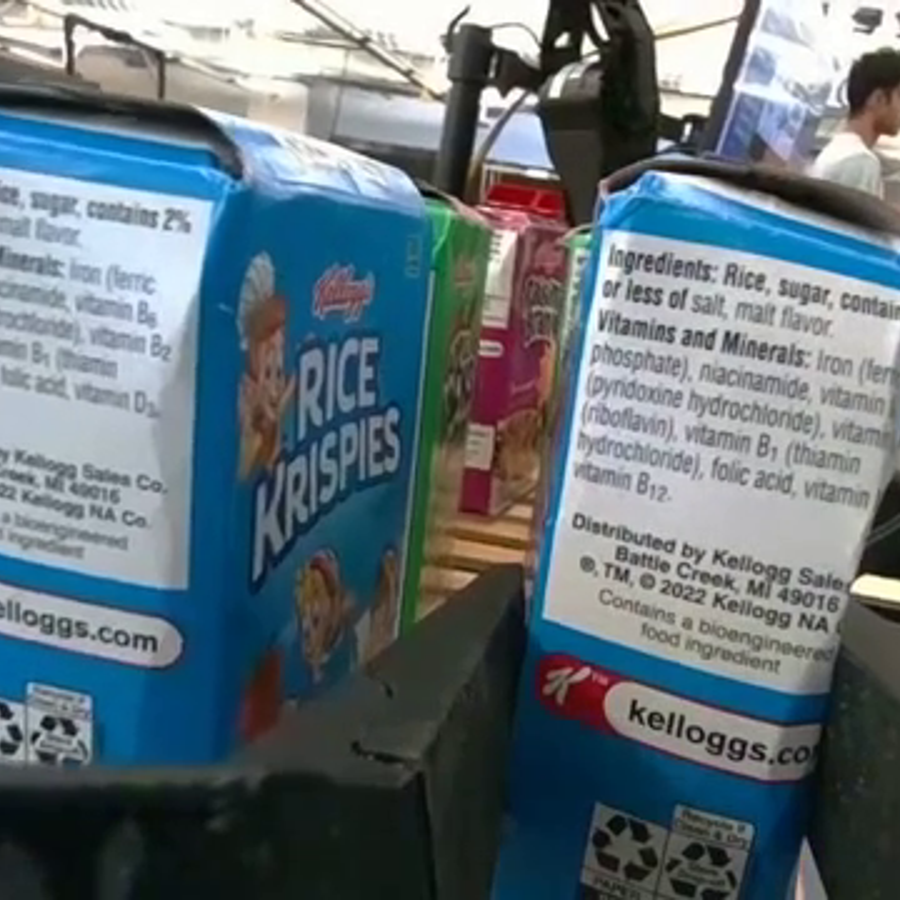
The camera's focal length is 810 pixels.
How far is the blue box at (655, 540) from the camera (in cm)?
8.0
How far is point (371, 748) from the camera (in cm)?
6.0
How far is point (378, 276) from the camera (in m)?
0.124
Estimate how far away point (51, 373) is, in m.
0.082
